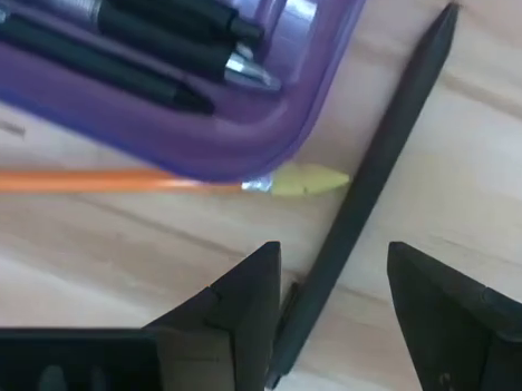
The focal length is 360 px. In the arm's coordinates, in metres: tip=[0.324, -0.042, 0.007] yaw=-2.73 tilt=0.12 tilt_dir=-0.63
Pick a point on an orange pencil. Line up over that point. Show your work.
Orange pencil: at (78, 182)
Going straight down, the gripper lands at: (336, 236)
Offset right in the image ≈ -0.090 m
Offset up in the image ≈ 0.017 m
Image right, in the arm's axes = (cos(yaw), sin(yaw)) = (cos(-2.73), sin(-2.73)) = (-0.916, -0.400)
Image up, in the arm's axes = (-sin(yaw), cos(yaw)) = (0.400, -0.916)
Move = offset right × image right + offset up × image up = -0.090 × (-0.916, -0.400) + 0.017 × (0.400, -0.916) = (0.089, 0.020) m
Target = tip + move = (0.324, -0.042) + (0.089, 0.020) = (0.413, -0.022) m
Length of the move = √(0.089² + 0.020²) = 0.091 m
Lined up before the move (within 0.02 m)? 0.091 ≥ 0.02, so no
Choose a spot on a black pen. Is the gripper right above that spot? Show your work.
Black pen: at (400, 123)
Going straight down, the gripper lands at: (336, 236)
Offset right in the image ≈ 0.019 m
Offset up in the image ≈ 0.038 m
Image right, in the arm's axes = (cos(yaw), sin(yaw)) = (cos(-2.73), sin(-2.73)) = (-0.916, -0.400)
Image up, in the arm's axes = (-sin(yaw), cos(yaw)) = (0.400, -0.916)
Move = offset right × image right + offset up × image up = 0.019 × (-0.916, -0.400) + 0.038 × (0.400, -0.916) = (-0.002, -0.042) m
Target = tip + move = (0.324, -0.042) + (-0.002, -0.042) = (0.322, -0.084) m
Length of the move = √((-0.002)² + (-0.042)²) = 0.042 m
Lined up (within 0.02 m)? 0.042 ≥ 0.02, so no
